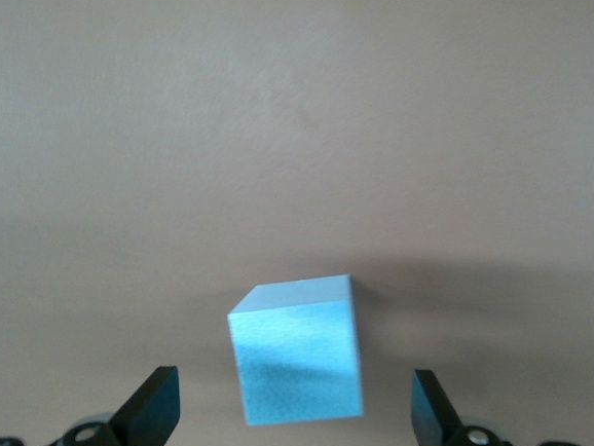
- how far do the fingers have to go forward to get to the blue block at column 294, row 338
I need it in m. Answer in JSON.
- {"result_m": 0.020}
